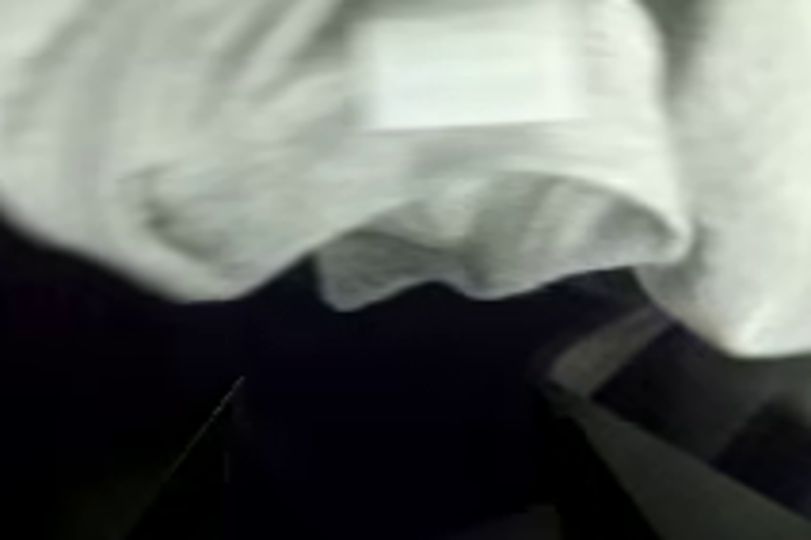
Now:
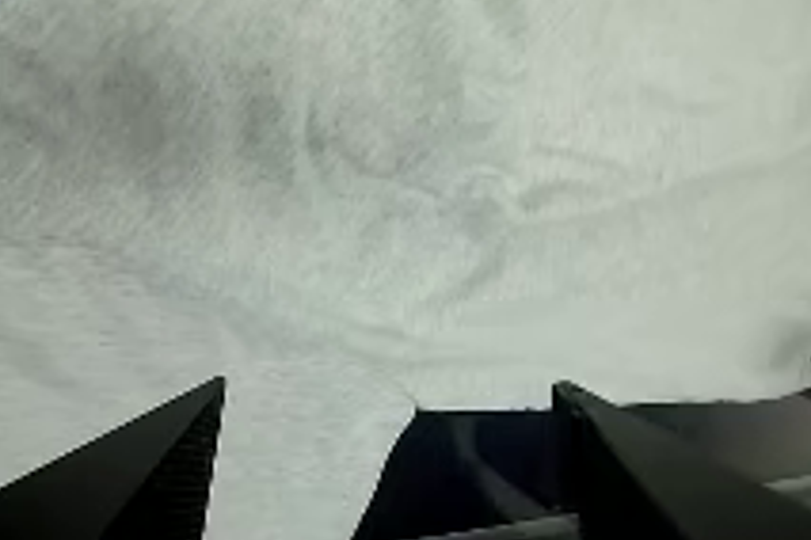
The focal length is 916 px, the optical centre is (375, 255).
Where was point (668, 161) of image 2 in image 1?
out of view
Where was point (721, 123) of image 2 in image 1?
out of view
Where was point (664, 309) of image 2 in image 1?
out of view
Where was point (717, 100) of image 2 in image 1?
out of view
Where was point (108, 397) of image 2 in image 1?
out of view
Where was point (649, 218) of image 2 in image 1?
out of view
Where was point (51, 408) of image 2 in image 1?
out of view
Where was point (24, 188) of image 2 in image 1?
out of view
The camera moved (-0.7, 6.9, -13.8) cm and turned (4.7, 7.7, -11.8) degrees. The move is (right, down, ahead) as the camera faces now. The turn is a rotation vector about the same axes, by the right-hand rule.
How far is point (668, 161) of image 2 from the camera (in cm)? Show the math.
Match in image 1: out of view, so can't triangulate
Depth: about 49.9 cm
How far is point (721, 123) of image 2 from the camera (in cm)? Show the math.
Match in image 1: out of view, so can't triangulate
Depth: about 51.5 cm
